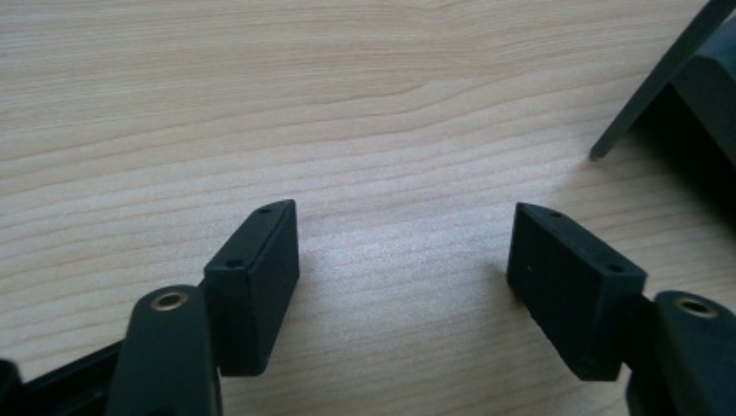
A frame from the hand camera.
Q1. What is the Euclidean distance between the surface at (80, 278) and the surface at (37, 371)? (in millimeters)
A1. Approximately 25 mm

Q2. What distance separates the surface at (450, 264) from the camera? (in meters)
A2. Approximately 0.111 m

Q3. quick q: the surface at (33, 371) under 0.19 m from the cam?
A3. Yes

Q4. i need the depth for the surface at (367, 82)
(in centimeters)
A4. Approximately 14.8 cm

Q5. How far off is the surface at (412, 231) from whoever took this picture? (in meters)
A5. Approximately 0.117 m

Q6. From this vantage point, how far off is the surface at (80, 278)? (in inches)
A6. Approximately 4.3 in

